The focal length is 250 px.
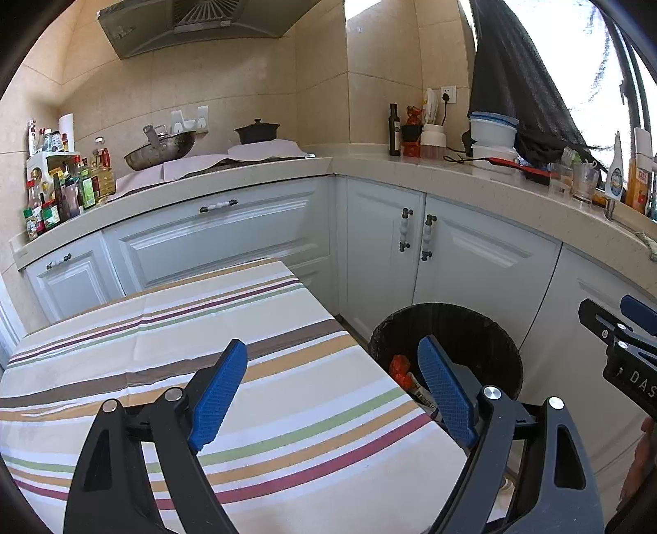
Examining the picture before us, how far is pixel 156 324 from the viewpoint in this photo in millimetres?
326

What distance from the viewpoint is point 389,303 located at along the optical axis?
0.81 metres

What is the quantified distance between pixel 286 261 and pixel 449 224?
0.58 meters

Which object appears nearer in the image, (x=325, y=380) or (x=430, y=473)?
(x=430, y=473)

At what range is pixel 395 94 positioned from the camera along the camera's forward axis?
2.846 feet

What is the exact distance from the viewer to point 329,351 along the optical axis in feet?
0.94

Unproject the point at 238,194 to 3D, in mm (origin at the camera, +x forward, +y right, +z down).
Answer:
(702, -286, -249)

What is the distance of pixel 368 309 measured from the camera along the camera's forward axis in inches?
36.58

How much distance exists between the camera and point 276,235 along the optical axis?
83.7 cm

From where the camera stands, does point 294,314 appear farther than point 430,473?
Yes

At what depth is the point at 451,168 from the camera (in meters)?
0.52

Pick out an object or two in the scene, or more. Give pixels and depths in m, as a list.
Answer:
- striped tablecloth [173, 329]: 0.320 m

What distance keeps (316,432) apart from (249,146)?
90.8 centimetres

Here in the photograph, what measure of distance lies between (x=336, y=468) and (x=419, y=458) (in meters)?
0.07

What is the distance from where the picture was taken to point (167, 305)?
0.37m

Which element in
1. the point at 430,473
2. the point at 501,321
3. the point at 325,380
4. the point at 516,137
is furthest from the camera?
the point at 516,137

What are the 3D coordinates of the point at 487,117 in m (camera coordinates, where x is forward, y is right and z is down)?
(0.581, 0.504, -0.514)

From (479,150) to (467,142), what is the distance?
0.595ft
